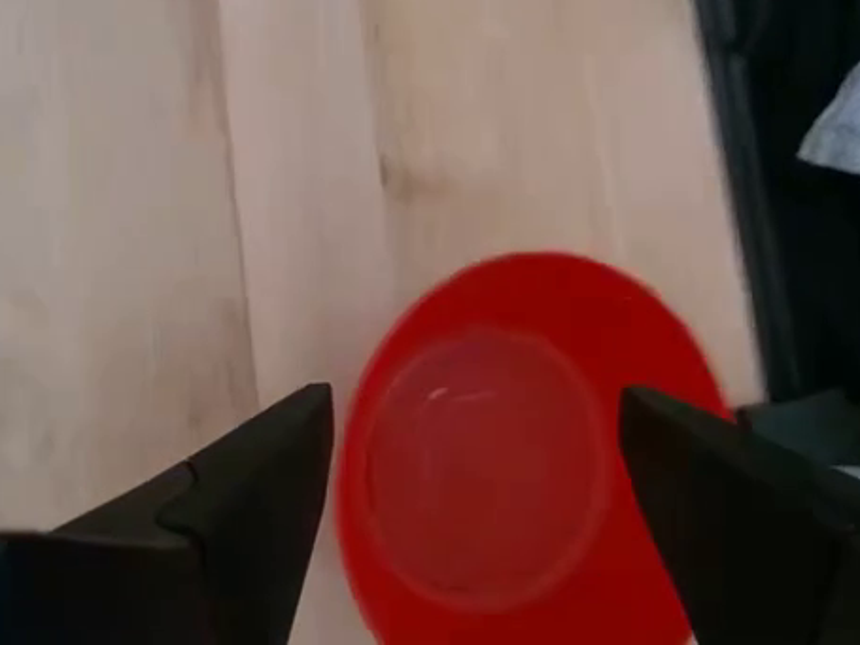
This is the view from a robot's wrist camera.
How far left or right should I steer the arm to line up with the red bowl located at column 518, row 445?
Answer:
Right 2.2 cm.
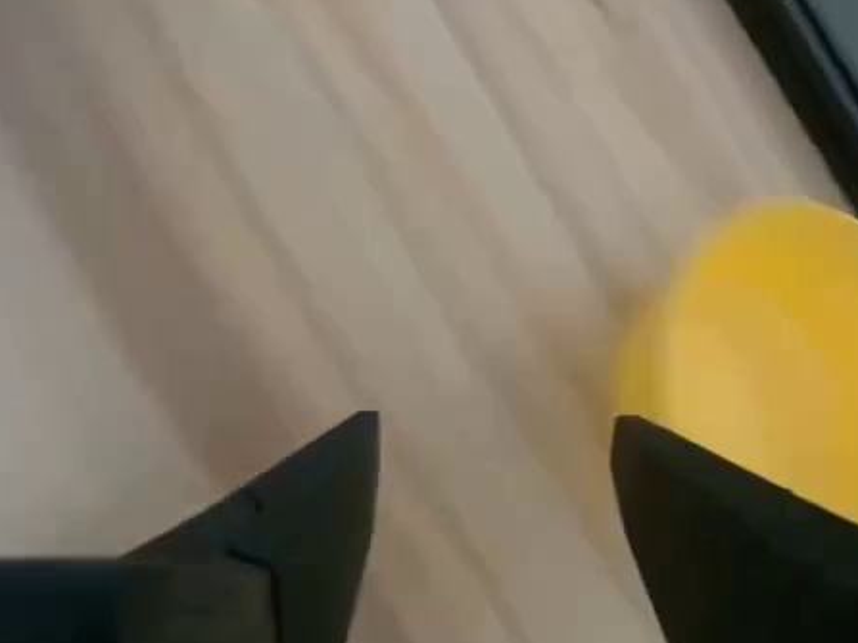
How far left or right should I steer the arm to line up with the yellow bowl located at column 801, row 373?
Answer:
Right 11.4 cm.
